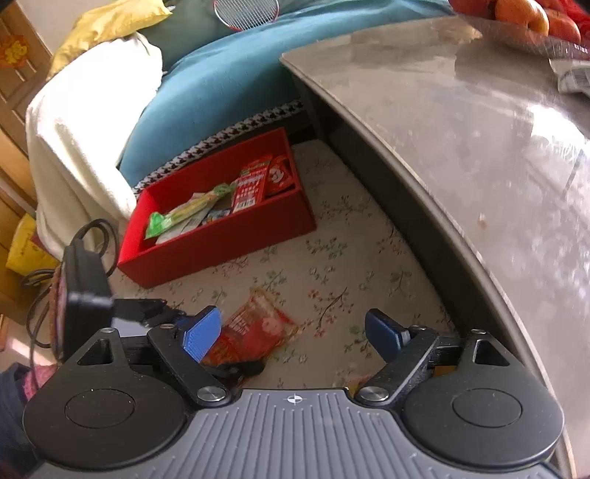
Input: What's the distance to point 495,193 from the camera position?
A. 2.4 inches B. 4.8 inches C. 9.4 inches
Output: B.
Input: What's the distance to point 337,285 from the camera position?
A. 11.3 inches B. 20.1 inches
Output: A.
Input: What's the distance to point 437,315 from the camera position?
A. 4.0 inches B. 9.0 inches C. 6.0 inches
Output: B.
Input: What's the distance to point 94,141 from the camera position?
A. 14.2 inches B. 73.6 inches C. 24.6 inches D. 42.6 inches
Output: A.
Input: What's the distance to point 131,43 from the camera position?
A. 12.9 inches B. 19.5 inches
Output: B.
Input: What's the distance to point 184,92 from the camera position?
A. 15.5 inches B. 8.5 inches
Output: A.
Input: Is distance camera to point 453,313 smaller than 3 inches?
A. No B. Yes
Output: A.
